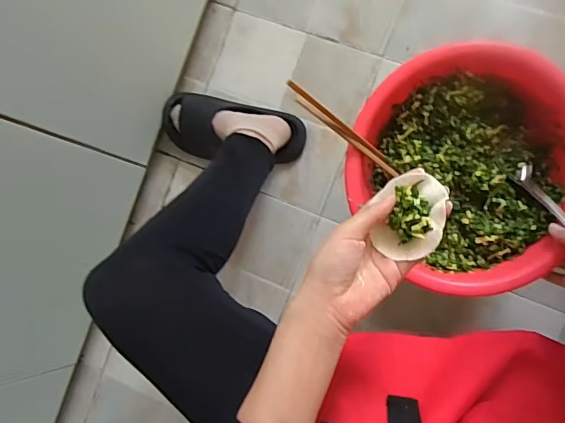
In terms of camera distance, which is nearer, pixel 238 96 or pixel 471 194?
pixel 471 194

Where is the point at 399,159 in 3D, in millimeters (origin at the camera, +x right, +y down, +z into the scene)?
(148, -62, 577)

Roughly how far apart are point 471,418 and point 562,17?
72.3cm

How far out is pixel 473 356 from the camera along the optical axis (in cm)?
46.9

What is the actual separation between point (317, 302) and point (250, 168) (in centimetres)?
43.8

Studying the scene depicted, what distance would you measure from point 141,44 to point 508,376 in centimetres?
85.2

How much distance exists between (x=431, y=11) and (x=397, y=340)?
0.651 m

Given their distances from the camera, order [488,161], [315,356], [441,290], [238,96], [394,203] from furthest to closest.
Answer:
[238,96], [488,161], [441,290], [394,203], [315,356]

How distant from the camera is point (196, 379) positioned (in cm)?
53.2

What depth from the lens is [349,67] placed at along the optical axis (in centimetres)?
89.8

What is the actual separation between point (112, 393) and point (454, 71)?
1005mm

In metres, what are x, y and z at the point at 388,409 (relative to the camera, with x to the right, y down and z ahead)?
(0.108, 0.202, 0.441)

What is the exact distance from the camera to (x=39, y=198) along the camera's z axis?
71.1cm

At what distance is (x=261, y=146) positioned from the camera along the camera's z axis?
82.6 cm

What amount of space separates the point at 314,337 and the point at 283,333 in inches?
1.02

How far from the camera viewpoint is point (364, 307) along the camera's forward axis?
36.1cm

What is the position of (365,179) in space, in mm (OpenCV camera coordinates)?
(103, -37, 565)

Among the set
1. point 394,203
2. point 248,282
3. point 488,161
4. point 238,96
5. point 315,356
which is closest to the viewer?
point 315,356

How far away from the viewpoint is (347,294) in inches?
14.32

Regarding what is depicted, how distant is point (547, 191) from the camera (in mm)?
533

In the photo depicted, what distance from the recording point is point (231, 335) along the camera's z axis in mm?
563

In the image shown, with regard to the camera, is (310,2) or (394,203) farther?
(310,2)

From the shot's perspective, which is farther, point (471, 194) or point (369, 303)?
point (471, 194)
